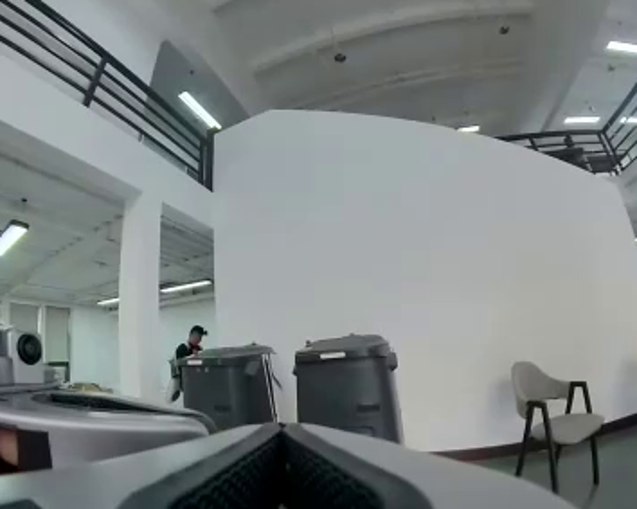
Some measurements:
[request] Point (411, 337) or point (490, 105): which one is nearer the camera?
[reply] point (411, 337)
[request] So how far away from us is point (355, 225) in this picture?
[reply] 2.26m
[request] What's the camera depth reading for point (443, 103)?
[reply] 5.46m
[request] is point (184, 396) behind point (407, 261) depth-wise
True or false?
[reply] false
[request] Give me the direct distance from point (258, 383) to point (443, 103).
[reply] 6.47m
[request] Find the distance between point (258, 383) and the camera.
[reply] 1.56m
